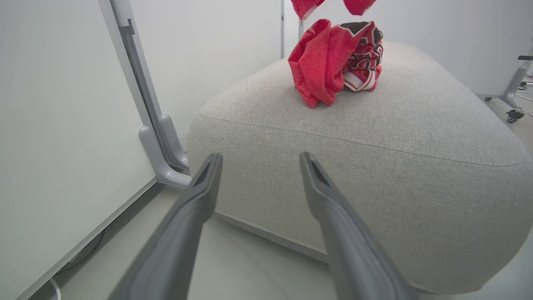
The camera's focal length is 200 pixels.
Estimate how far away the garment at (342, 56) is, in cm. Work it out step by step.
True span ~ 15.0 cm
Edges: (291, 71), (382, 46)
Span in pixels = sqrt((382 - 291)**2 + (71 - 46)**2) = 94 px
Distance = focal length * true span / span in pixels = 200 * 15.0 / 94 = 31.9 cm
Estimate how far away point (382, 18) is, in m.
1.064
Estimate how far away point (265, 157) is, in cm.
32.8
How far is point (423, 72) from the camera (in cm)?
42.1
